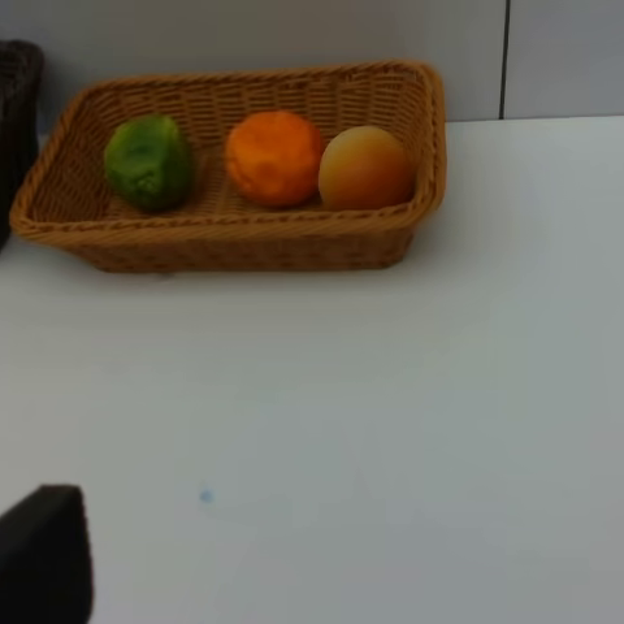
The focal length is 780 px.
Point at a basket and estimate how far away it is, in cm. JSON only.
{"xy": [68, 208], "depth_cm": 58.6}
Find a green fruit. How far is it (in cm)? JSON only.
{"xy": [148, 156], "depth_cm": 56.7}
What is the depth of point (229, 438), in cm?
47.2
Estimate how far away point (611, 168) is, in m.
0.613
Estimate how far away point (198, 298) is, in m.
0.561
